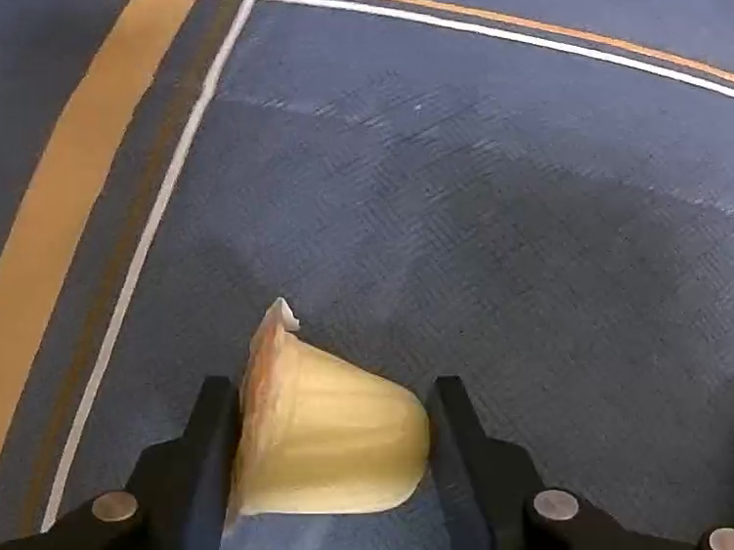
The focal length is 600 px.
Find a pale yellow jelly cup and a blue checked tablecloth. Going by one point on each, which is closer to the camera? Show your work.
Pale yellow jelly cup: pixel (321, 449), depth ≈ 9.9 cm
Blue checked tablecloth: pixel (428, 176), depth ≈ 16.6 cm
Comparison: 9.9 < 16.6
Answer: pale yellow jelly cup
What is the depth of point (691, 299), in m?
0.146
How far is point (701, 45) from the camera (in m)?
0.182
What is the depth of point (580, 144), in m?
0.167
